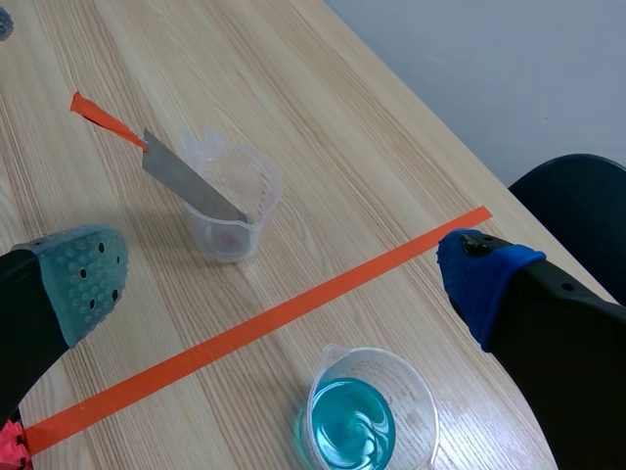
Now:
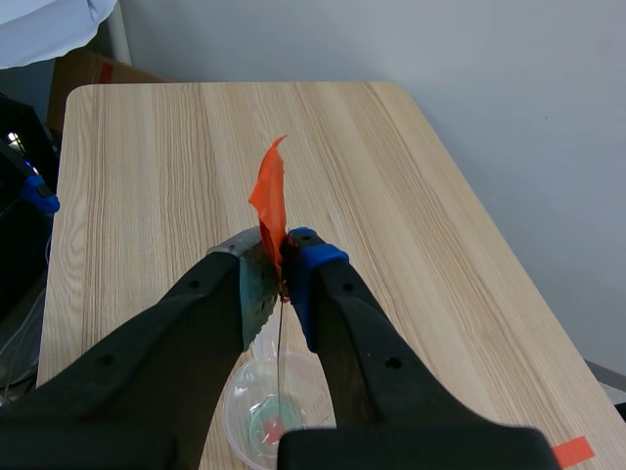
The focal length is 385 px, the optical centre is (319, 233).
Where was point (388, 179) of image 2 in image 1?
[290, 42]
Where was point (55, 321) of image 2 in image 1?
out of view
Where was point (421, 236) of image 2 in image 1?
[328, 83]
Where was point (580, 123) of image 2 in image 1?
out of view
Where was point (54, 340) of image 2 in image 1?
out of view
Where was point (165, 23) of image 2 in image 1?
out of view
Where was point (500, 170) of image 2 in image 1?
[392, 45]
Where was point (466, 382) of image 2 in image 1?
[386, 182]
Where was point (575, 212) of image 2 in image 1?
[461, 76]
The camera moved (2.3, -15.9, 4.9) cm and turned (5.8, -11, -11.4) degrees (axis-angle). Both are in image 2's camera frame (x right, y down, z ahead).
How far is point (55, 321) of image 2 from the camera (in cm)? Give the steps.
Match in image 1: out of view, so can't triangulate
Depth by eye ≈ 39.0 cm
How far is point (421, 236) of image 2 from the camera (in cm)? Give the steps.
Match in image 1: (328, 83)
Lens distortion: small
Corrected for the turn = (328, 83) rotated by (-5.8, 11, 11.4) degrees = (427, 134)
Parallax in y = 134 − 236 = -102 px
Pixels from centre = 134 − 233 = -99 px
Depth = (focal length × move down − pixels from centre × move ahead) / parallax = (385 × (-15.9) − (-99) × 4.9) / (-102) = (-6121.5 − (-485.1)) / (-102) = -5636.4 / (-102) = 55.3 cm
